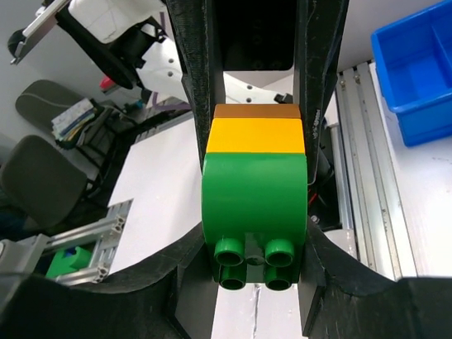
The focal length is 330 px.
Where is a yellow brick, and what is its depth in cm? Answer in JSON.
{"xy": [232, 135], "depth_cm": 10.7}
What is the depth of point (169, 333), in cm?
7.3
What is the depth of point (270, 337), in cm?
41.7
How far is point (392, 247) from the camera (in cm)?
41.0
